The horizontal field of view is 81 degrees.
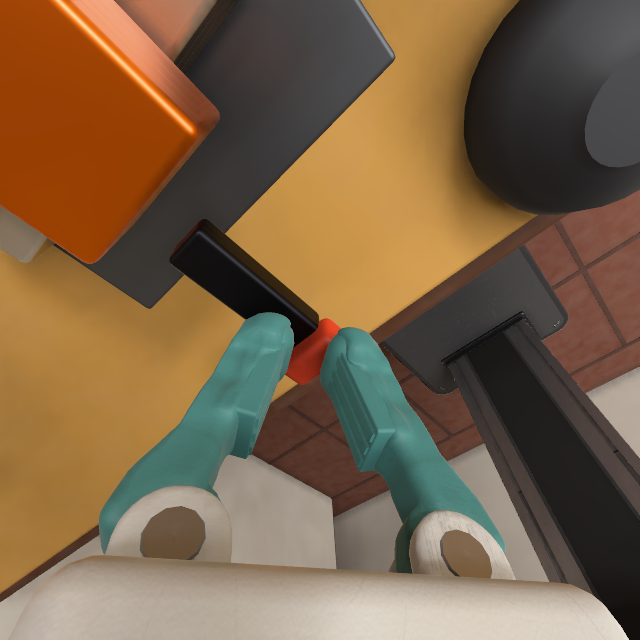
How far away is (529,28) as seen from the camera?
0.124 m

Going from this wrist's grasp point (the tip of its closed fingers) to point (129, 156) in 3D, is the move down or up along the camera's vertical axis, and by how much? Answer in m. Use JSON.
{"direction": "up", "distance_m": 0.052}

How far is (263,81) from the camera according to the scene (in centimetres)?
14.4

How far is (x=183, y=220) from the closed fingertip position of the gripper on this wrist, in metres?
0.098

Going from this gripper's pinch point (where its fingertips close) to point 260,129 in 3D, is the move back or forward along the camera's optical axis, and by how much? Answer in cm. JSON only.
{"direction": "forward", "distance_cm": 3.1}

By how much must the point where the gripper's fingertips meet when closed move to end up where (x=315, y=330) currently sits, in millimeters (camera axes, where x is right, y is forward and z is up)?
(3, 7, 6)

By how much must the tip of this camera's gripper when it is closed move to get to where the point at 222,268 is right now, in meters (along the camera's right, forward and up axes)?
(-0.025, -0.009, 0.025)

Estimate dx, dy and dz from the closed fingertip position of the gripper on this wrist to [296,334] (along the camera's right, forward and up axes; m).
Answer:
(-0.004, 0.008, 0.004)

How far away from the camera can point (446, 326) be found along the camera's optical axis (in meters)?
0.942

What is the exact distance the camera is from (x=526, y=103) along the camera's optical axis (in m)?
0.129

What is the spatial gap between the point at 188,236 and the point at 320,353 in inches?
2.18

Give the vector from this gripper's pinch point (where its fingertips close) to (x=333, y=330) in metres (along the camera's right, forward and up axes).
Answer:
(0.009, 0.005, 0.006)

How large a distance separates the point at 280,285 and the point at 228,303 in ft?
0.060

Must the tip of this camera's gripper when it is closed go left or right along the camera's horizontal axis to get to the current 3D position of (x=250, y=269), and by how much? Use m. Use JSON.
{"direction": "left", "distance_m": 0.017}

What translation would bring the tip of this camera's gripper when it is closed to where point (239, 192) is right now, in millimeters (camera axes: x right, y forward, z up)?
(-32, 46, 67)

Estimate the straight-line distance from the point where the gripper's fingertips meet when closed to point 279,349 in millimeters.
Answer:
20

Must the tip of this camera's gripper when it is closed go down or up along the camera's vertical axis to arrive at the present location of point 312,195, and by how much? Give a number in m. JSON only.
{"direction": "up", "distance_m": 0.067}

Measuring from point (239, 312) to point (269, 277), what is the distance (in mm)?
15

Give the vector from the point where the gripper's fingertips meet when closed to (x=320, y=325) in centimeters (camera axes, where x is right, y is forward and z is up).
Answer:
(0.4, 0.7, 0.7)

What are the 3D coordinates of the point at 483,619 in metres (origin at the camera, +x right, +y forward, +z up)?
(0.019, 0.044, -0.036)
